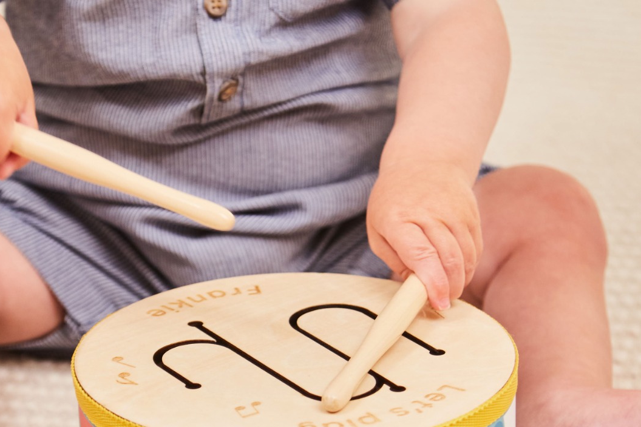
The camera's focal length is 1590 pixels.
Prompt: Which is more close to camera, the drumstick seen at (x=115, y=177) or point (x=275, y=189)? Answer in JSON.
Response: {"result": "drumstick seen at (x=115, y=177)"}

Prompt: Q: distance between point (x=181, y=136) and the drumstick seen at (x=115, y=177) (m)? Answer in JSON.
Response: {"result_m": 0.207}

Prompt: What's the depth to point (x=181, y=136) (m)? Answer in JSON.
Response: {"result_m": 0.978}

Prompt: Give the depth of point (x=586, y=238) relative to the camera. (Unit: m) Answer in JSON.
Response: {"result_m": 0.963}

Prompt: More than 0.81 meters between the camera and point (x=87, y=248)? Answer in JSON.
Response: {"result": true}

